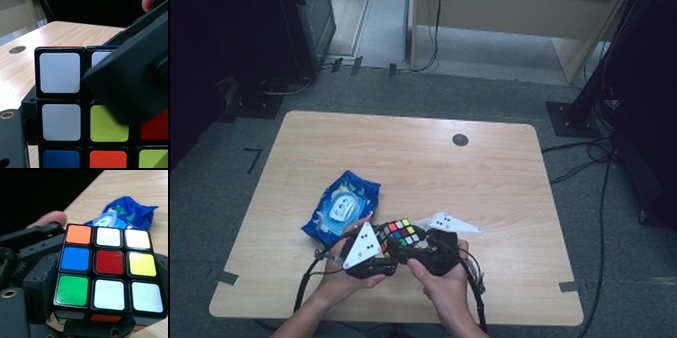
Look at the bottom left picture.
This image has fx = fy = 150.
**Question:** What is the distance between the camera and the cube at x=108, y=262, in centimeters?
**Answer:** Around 8.2 centimeters

**Question:** What is the distance between the camera and the spot at x=154, y=312, in centimeters?
**Answer:** Around 7.0 centimeters

**Question:** What is the distance between the camera and the spot at x=126, y=318, in centimeters?
**Answer:** Around 7.1 centimeters

**Question:** What is the distance between the camera and the spot at x=160, y=283, in centimeters?
**Answer:** Around 7.8 centimeters

**Question:** What is the distance between the camera and the spot at x=150, y=284, in centimeters?
**Answer:** Around 7.7 centimeters

**Question:** What is the distance between the camera and the spot at x=90, y=240, in centimeters?
**Answer:** Around 9.2 centimeters

**Question:** What's the distance to the spot at x=33, y=305 from the camera position, in centimeters?
**Answer:** Around 6.7 centimeters

**Question:** How far off is the spot at x=96, y=283 from whoever took this picture, in centimeters?
**Answer:** Around 7.6 centimeters

